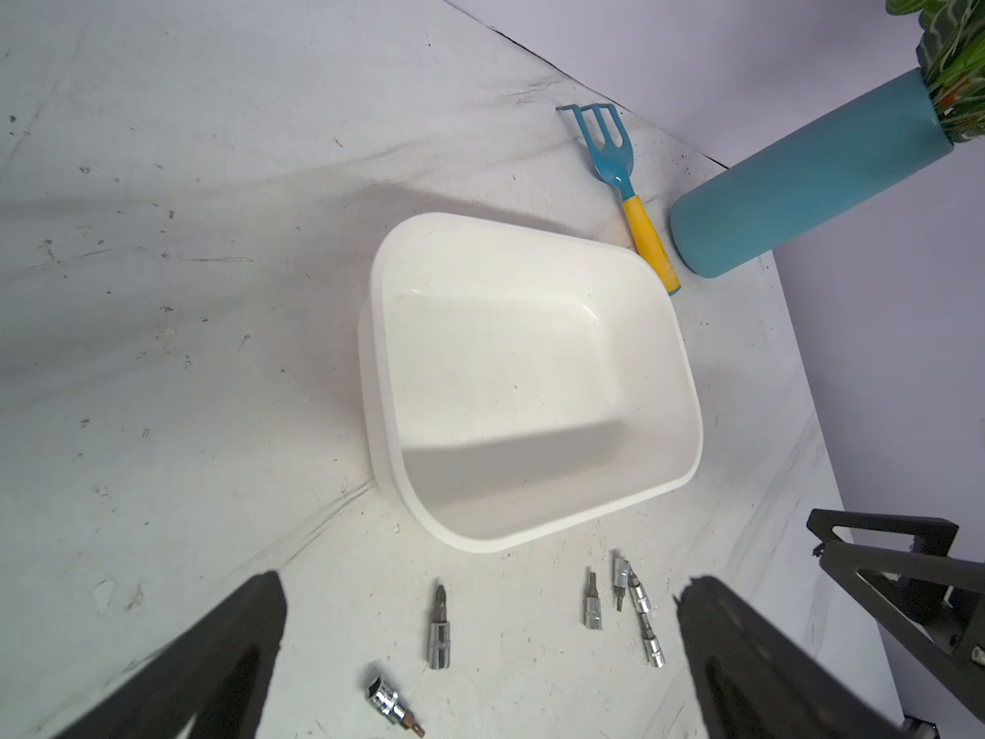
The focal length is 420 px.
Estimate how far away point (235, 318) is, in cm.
21.8
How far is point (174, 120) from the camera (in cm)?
22.6
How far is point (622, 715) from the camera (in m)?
0.287
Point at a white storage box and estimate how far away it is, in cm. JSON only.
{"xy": [532, 404], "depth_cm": 30.9}
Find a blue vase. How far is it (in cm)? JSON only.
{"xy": [849, 155], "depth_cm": 35.5}
